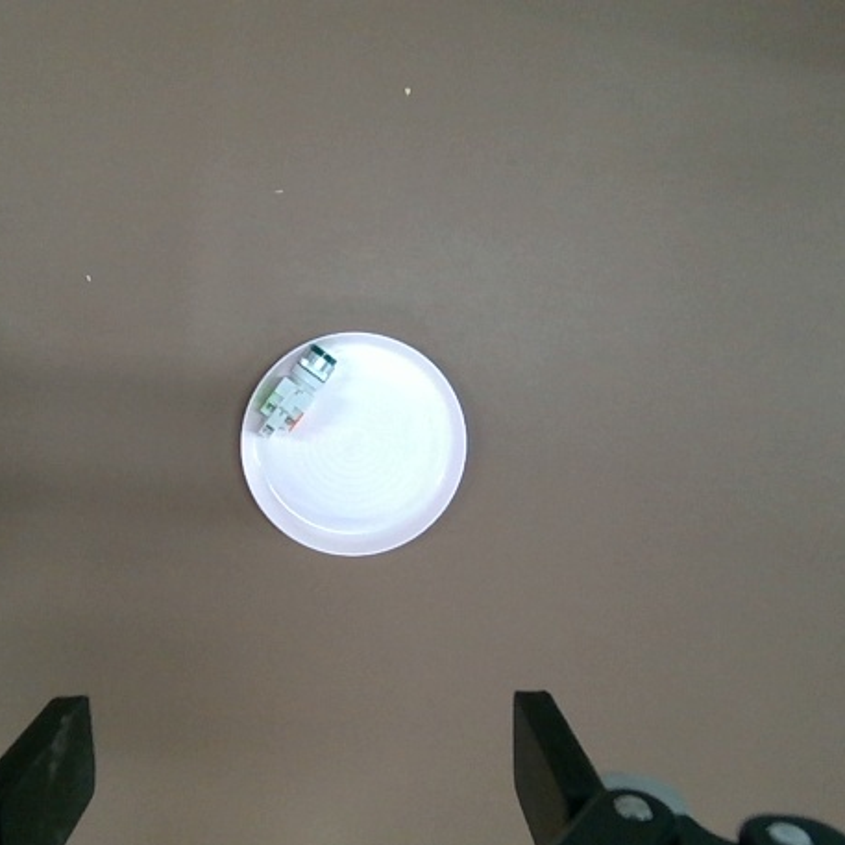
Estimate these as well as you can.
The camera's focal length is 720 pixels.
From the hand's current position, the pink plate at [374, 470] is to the right.
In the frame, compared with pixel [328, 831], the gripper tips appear higher.
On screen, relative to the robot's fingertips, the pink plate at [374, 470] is higher.
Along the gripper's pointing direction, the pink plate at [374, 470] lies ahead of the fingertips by 44 cm.
